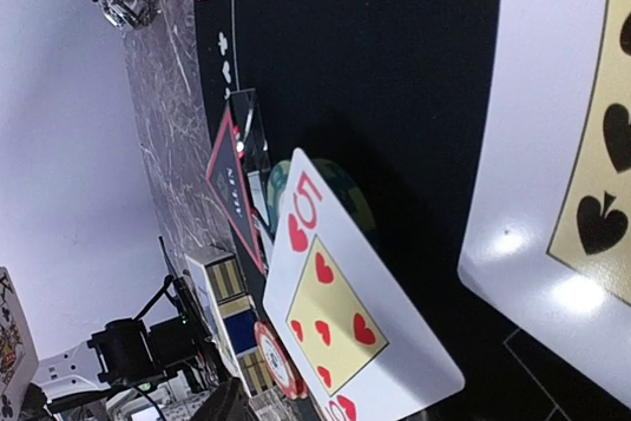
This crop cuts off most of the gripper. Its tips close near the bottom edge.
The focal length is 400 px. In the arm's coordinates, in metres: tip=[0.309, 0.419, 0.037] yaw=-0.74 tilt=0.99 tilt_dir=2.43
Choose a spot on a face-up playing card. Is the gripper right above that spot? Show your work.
Face-up playing card: pixel (373, 363)
Where the gripper would land: (362, 382)
Gap right in the picture ~ 0.004 m
Gap up in the picture ~ 0.012 m
Picture right, in the arm's axes = (cos(yaw), sin(yaw)) = (cos(-0.74), sin(-0.74)) = (0.738, -0.674)
Picture up, in the arm's axes = (-sin(yaw), cos(yaw)) = (0.674, 0.738)
Move = gap right * picture right + gap up * picture up = 0.004 * (0.738, -0.674) + 0.012 * (0.674, 0.738) = (0.011, 0.006) m
New position = tip + move = (0.309, 0.419) + (0.011, 0.006) = (0.320, 0.425) m
Length of the move = sqrt(0.011**2 + 0.006**2) = 0.013 m
Lined up (within 0.02 m)? 0.013 < 0.02, so yes
